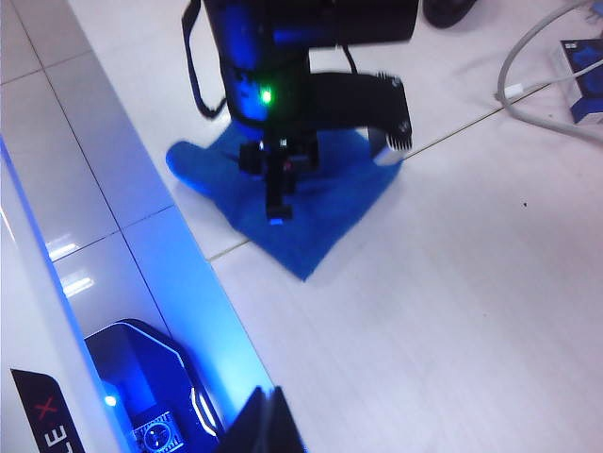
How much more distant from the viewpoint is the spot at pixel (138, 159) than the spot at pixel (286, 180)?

around 92.2 centimeters

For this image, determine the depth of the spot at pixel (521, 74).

around 47.9 centimeters

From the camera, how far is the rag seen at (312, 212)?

around 38.6 centimeters

